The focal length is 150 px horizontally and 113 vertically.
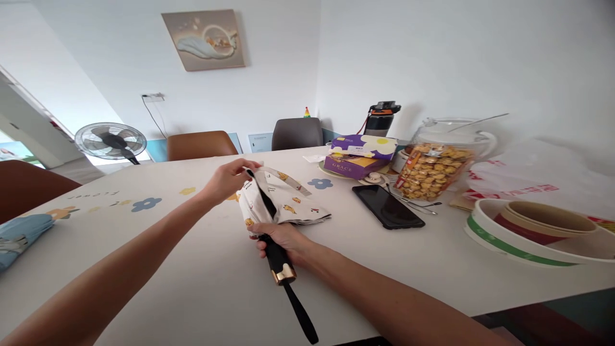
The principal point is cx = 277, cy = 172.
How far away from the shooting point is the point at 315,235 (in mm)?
301

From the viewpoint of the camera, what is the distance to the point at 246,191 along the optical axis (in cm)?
37.6

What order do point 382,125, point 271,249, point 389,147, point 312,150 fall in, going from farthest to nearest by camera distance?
point 312,150 → point 382,125 → point 389,147 → point 271,249

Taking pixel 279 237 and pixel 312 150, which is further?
pixel 312 150

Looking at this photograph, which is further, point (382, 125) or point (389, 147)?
point (382, 125)

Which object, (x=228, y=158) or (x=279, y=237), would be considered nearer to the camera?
(x=279, y=237)

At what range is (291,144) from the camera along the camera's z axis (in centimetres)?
133.0

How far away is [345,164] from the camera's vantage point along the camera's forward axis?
45.8 cm

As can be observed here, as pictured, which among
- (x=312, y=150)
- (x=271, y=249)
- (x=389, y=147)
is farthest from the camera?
(x=312, y=150)

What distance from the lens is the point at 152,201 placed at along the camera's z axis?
0.47 meters

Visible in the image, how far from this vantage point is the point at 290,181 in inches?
12.96

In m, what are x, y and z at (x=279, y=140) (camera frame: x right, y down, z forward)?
(0.022, -0.390, 1.354)

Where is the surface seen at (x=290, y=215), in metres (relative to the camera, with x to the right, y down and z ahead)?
(0.028, 0.116, 0.308)

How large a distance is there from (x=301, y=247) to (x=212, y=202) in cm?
16.3

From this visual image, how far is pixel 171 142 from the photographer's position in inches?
36.43

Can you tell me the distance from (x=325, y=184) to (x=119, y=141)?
183.3cm

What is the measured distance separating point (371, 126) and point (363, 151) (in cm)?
23.6

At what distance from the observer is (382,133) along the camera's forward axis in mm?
595

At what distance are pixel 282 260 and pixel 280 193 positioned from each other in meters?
0.21

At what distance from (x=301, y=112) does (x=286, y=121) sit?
0.47m

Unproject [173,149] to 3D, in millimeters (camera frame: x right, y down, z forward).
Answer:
(-640, -196, 922)

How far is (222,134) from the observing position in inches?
40.35

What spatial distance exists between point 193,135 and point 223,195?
0.92 meters
